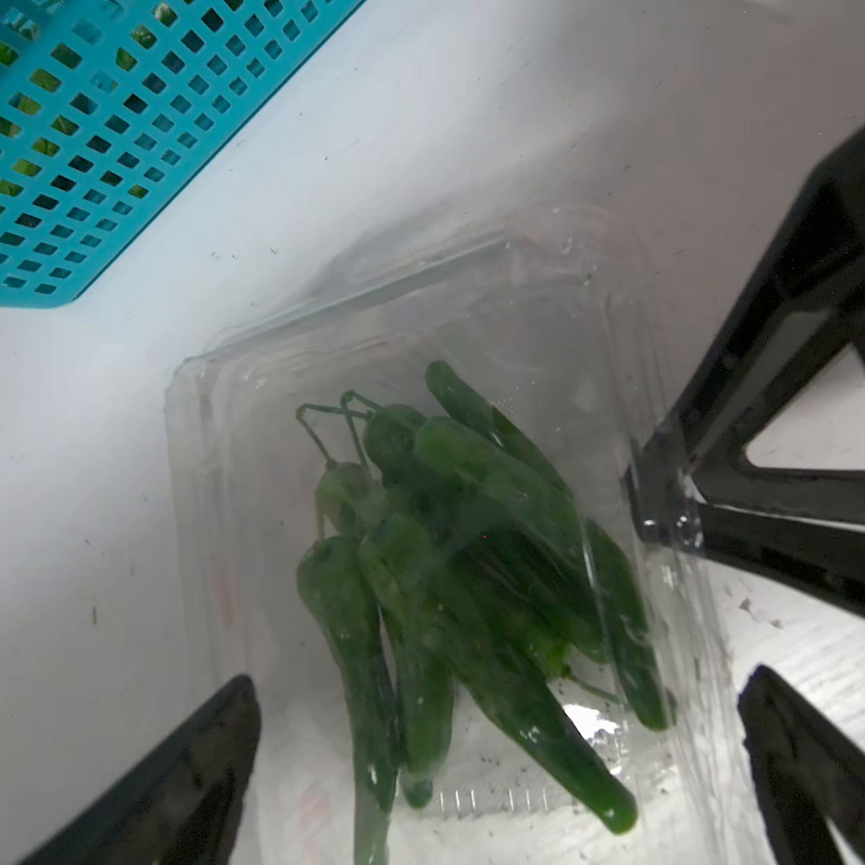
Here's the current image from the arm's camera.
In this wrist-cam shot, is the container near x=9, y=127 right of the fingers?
no
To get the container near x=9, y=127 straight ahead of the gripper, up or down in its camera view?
up
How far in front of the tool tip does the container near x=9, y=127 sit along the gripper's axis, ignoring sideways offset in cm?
13.1 cm
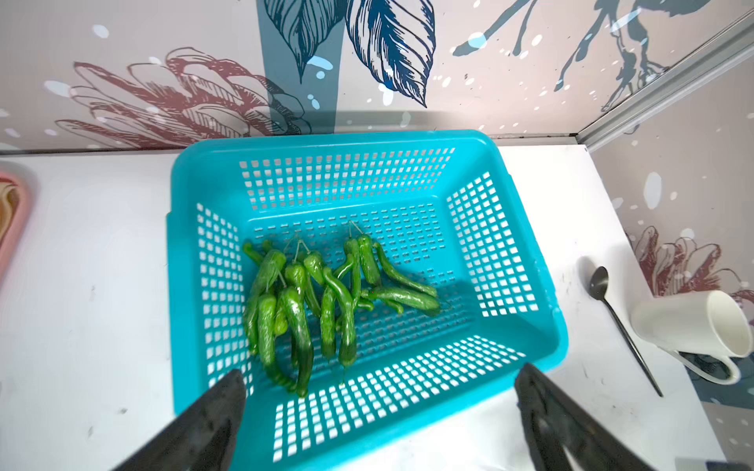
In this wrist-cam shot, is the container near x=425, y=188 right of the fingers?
yes
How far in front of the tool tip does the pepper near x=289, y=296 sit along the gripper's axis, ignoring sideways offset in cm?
14.6 cm
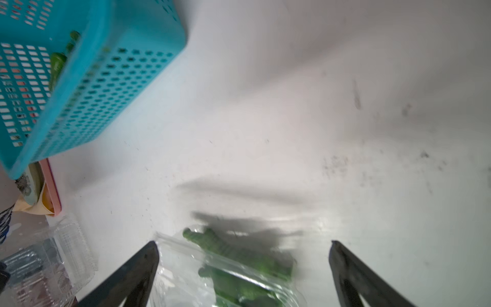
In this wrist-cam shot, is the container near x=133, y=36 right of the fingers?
no
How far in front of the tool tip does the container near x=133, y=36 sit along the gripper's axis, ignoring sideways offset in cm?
9.9 cm
